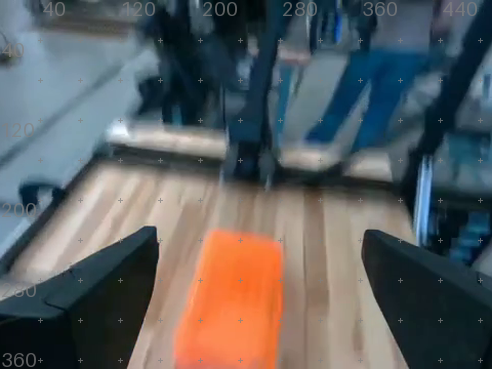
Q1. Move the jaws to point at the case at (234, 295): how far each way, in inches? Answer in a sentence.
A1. The offset is 0.7 inches to the left and 10.0 inches down.

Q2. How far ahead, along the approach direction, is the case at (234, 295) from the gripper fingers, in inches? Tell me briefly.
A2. About 11.8 inches along the axis.

